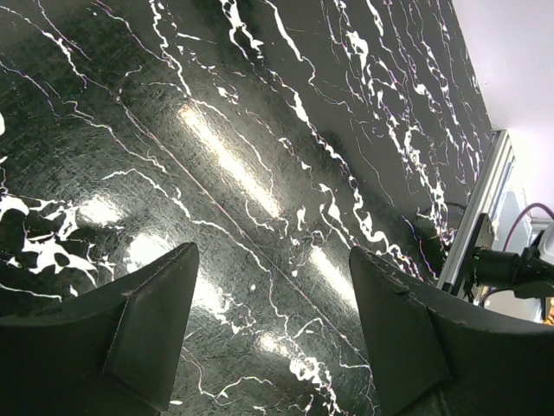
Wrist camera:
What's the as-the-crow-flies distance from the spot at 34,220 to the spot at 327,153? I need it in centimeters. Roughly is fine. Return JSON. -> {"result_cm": 25}
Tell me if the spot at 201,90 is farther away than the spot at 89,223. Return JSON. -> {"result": true}
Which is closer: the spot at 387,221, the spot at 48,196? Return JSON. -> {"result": "spot at 48,196"}
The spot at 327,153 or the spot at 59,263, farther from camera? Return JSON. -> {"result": "spot at 327,153"}
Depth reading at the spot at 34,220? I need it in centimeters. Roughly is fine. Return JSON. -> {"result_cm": 19}
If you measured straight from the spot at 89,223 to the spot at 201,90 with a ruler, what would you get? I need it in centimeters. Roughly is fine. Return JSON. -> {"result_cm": 12}
